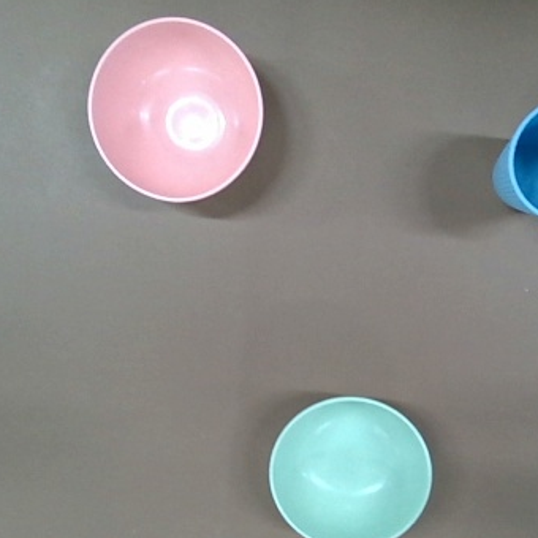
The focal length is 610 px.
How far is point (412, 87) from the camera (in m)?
0.509
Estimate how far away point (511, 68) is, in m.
0.504
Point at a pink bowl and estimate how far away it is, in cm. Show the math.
Pixel: (174, 90)
Edge pixels: (111, 45), (238, 173)
Size in the image = sqrt((238 - 111)^2 + (173 - 45)^2) = 180 px
Real size ≈ 13.5 cm
Depth = focal length * real size / size in the image = 610 * 13.5 / 180 = 45.8 cm
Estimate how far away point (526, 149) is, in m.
0.511
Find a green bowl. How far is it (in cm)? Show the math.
Pixel: (350, 473)
Edge pixels: (269, 473), (431, 473)
Size in the image = 431 - 269 = 162 px
Real size ≈ 13.8 cm
Depth = focal length * real size / size in the image = 610 * 13.8 / 162 = 52.0 cm
